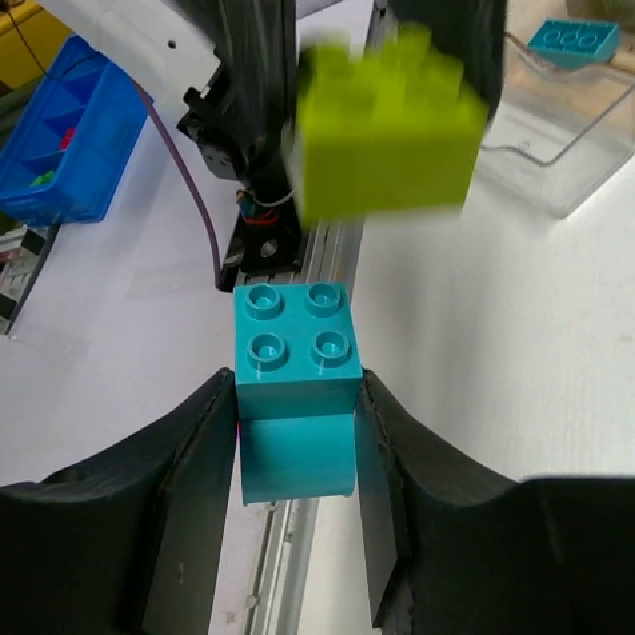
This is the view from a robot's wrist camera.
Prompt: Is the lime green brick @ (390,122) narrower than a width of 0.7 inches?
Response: Nope

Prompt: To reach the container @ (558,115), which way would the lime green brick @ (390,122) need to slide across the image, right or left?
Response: Right

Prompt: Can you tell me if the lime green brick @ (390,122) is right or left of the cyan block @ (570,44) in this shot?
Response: Left

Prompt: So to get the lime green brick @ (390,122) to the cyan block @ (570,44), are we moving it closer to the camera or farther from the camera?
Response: Farther

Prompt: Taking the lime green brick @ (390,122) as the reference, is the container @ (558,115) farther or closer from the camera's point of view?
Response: Farther

